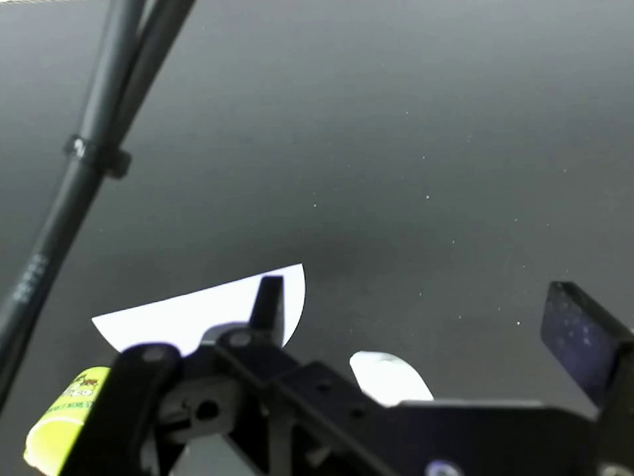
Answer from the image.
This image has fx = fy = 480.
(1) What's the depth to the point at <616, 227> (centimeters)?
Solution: Roughly 52.4 centimeters.
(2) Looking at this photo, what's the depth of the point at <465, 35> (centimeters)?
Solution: Roughly 46.7 centimeters.
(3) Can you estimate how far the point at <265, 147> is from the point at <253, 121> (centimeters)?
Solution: Roughly 2.8 centimeters.
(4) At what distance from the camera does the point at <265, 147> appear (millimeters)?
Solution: Roughly 507 millimeters.
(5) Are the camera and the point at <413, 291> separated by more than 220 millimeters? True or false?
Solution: True.
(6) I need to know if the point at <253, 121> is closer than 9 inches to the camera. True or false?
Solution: False.
